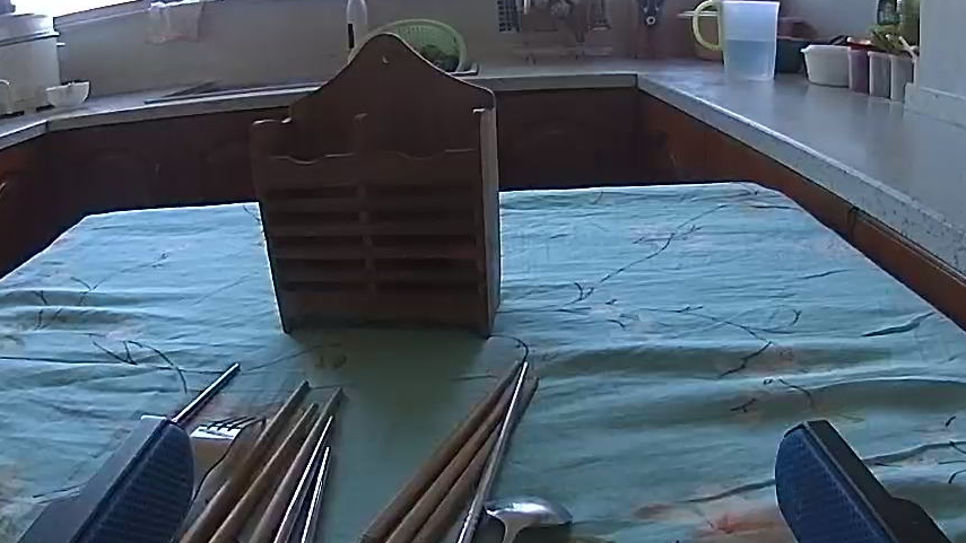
Question: Could you tell me whether the wooden utensil holder would fit into a gap 6 cm wide? Yes or no?
Answer: no

